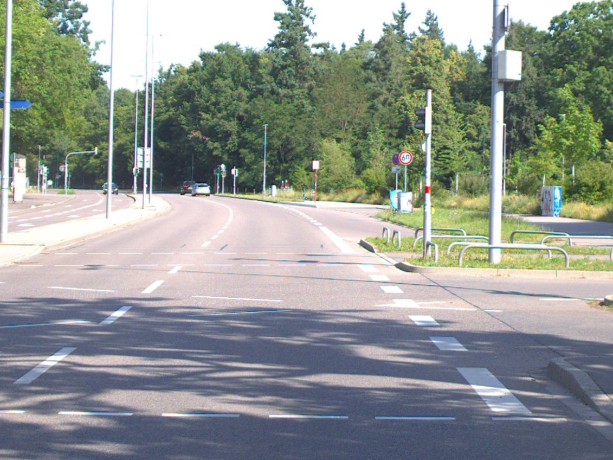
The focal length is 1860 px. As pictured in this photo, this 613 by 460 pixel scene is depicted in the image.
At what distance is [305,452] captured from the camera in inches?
412

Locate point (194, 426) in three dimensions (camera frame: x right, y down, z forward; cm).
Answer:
(-70, 122, 1162)

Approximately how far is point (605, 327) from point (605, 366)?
5695 mm

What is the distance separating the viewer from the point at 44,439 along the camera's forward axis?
35.9 ft

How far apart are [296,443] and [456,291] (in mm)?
15641

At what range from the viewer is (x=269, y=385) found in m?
14.1

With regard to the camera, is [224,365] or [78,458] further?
[224,365]

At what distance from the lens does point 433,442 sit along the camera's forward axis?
11.0 m

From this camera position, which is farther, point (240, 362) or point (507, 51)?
point (507, 51)

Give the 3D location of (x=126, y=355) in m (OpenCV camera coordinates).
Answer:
(-1.57, 1.08, 16.16)

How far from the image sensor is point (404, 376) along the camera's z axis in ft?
48.1

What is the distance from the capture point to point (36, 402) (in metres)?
12.6

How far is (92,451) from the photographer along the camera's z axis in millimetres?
10525

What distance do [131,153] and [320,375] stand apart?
2375 inches

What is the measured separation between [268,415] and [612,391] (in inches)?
105

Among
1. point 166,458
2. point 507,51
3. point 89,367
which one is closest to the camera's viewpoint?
point 166,458

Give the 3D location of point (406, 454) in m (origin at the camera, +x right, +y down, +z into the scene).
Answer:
(0.57, 1.26, 10.49)

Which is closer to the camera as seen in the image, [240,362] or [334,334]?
[240,362]

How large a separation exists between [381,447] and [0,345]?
7180mm

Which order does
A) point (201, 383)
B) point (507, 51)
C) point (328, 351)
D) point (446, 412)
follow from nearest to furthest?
point (446, 412), point (201, 383), point (328, 351), point (507, 51)

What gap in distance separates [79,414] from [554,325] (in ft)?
31.0

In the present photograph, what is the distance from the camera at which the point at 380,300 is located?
2412cm

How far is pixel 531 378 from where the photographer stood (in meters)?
14.8
